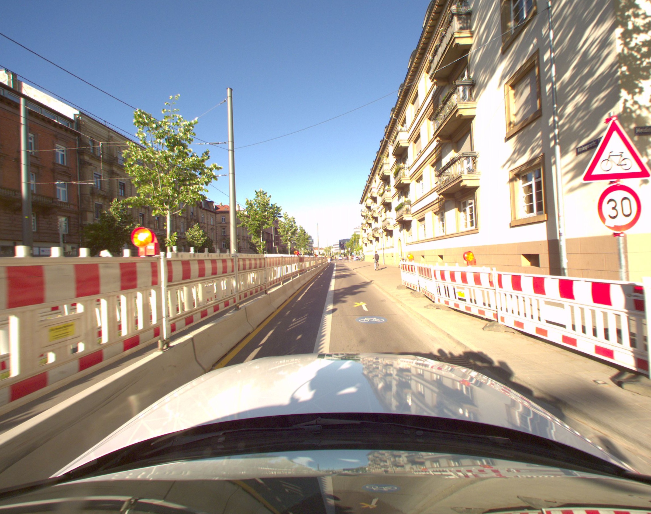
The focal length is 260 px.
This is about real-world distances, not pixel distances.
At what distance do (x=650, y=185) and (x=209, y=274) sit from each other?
936 centimetres

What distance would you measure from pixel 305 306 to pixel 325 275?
43.4ft

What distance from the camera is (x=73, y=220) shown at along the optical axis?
30.1 m

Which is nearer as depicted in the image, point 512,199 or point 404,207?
point 512,199

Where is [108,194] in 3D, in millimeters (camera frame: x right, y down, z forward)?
(-27715, -7894, 34523)

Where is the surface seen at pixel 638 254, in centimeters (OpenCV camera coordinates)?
(695, -6, 552)

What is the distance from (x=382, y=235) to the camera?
3699cm

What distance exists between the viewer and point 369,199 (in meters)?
48.6

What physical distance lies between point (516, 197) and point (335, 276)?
12010 millimetres

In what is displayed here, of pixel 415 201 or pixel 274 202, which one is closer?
pixel 274 202

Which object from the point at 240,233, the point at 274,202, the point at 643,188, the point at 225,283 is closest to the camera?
the point at 225,283

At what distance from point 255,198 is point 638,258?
17.1m

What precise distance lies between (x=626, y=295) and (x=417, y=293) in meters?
5.85

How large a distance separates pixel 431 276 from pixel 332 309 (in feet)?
9.11

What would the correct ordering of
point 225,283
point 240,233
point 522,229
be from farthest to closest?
point 240,233
point 522,229
point 225,283

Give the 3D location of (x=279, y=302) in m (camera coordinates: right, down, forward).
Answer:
(-1.39, 1.38, 8.14)

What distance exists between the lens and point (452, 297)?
23.0ft

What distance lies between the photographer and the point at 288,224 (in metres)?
27.4

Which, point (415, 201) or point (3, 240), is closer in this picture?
point (415, 201)

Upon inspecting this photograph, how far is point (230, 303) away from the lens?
4816mm

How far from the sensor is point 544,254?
7845 millimetres

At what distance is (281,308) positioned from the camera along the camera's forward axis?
7691 mm

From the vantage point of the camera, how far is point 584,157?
3.21m
